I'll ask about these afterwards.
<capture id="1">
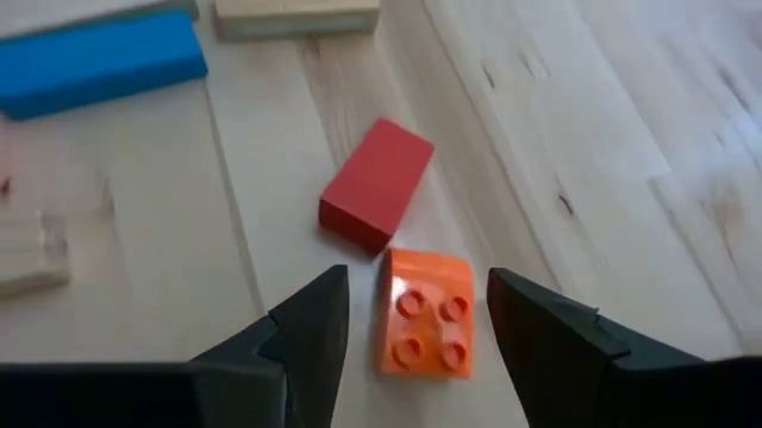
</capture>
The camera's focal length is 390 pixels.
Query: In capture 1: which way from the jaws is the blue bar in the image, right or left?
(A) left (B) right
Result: (A)
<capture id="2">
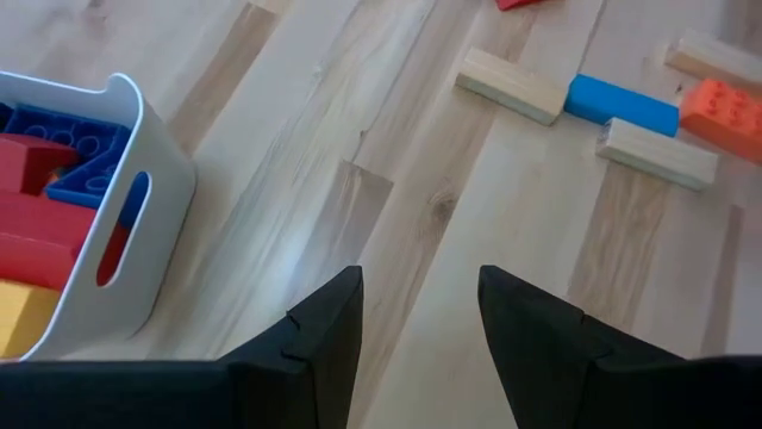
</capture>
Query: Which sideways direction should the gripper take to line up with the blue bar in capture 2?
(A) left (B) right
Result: (B)
